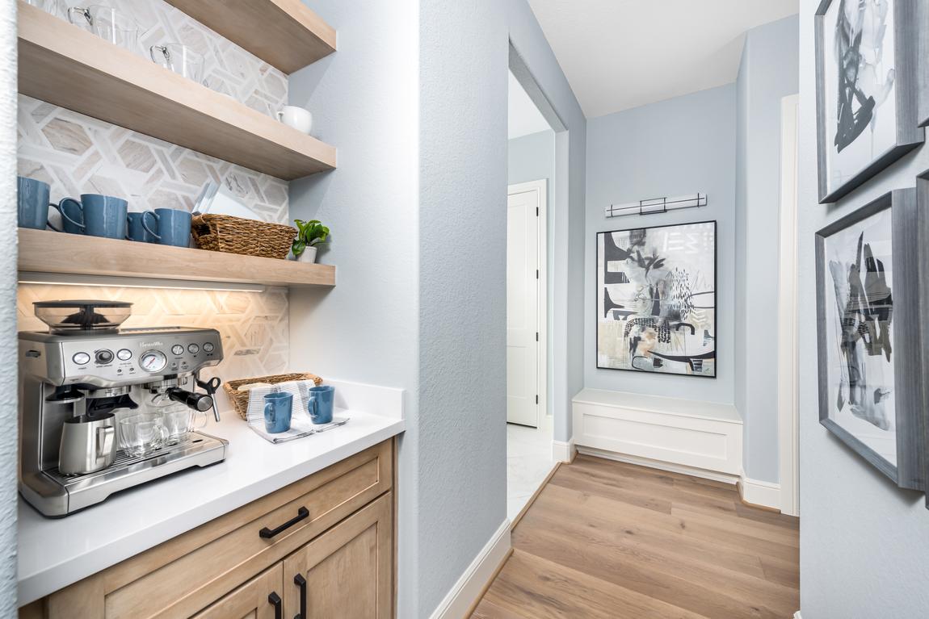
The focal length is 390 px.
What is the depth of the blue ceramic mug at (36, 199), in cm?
80.2
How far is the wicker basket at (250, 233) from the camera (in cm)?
114.0
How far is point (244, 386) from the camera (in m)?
1.244
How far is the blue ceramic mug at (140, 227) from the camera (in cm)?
101.5
